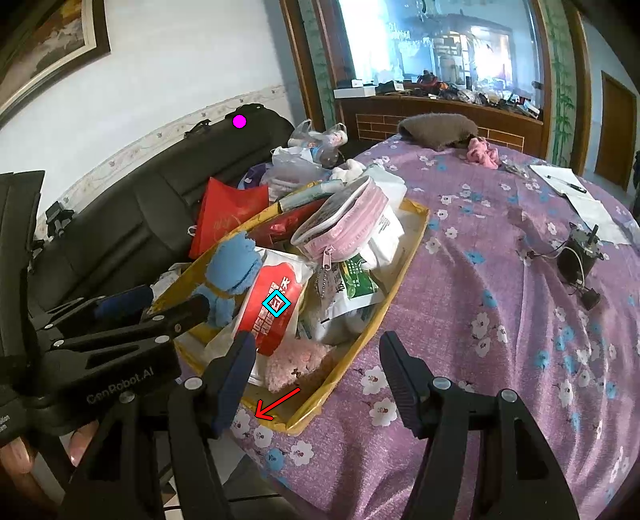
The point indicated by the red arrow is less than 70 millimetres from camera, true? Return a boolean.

false

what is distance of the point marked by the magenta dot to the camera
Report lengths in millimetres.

1125 millimetres

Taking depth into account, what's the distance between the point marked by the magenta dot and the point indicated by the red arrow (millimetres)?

1404 millimetres

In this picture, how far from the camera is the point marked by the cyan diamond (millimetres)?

195 millimetres

